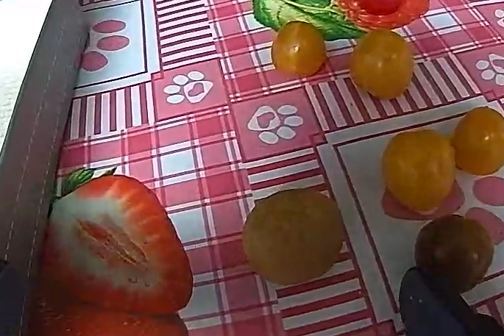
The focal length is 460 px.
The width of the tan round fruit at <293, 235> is 2.8 cm.
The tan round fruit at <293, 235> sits 11.5 cm from the camera.
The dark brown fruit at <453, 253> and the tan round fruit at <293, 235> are 4.4 cm apart.
